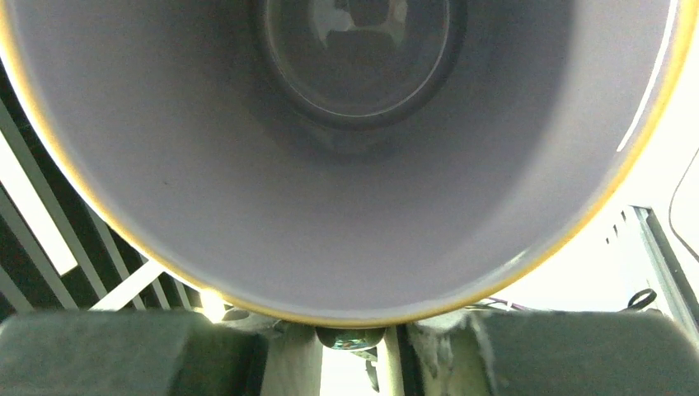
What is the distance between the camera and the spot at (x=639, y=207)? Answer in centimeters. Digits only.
56.7

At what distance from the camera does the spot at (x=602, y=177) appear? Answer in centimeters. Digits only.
6.3

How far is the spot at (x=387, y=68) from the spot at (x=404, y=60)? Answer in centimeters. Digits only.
0.7

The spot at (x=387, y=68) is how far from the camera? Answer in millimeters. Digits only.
146

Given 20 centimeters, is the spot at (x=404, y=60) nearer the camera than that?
yes

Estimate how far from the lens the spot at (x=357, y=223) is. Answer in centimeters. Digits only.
8.9

